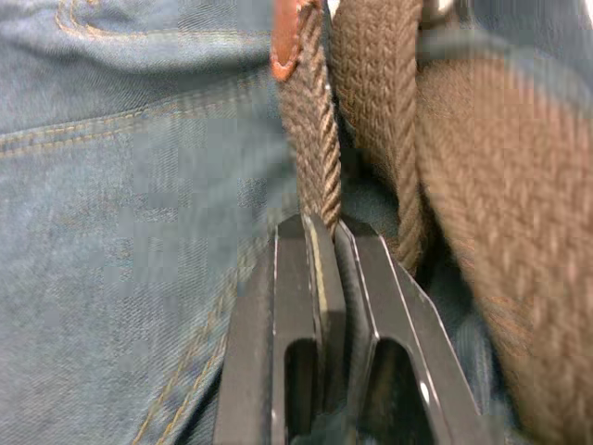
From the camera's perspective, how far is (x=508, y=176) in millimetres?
71

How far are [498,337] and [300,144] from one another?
6.1 cm

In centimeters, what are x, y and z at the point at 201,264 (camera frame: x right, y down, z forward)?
(-3.2, 1.5, 12.3)

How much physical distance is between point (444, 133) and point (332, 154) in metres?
0.027

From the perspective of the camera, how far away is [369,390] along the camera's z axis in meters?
0.062

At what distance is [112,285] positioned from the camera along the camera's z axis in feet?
0.417

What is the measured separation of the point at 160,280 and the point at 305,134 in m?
0.072

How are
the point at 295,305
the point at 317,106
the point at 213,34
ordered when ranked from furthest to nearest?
the point at 213,34 → the point at 317,106 → the point at 295,305

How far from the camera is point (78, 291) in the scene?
0.129 m

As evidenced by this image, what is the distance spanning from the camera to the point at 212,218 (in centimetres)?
13.2

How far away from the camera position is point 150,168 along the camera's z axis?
14.9 cm

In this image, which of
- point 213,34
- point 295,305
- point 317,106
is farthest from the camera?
point 213,34

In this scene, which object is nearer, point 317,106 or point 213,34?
point 317,106

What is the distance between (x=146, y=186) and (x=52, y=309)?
0.181 feet

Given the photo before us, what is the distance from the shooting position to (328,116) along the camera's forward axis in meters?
0.083

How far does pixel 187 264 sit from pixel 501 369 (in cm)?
9.6

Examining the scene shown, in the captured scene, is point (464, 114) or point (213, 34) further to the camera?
point (213, 34)

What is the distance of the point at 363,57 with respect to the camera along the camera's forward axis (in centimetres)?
9.2

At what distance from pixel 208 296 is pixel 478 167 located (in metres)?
0.085

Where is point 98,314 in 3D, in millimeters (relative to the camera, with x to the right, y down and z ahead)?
(-67, 32, 122)

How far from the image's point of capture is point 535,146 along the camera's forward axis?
0.073 meters

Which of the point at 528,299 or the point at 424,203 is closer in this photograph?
the point at 528,299

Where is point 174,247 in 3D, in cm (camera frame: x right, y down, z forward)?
(-4.3, 0.9, 12.9)
